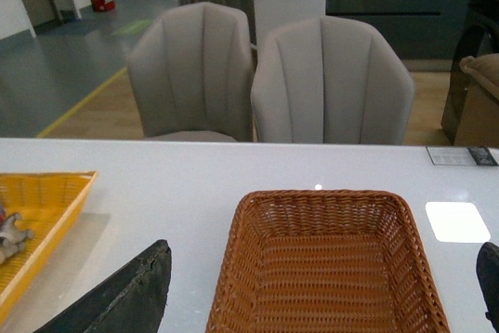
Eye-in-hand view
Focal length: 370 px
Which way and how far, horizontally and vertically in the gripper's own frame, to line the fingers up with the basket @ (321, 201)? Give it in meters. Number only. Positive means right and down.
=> 0.032, 0.243
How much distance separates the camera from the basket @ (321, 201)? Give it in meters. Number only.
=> 0.542
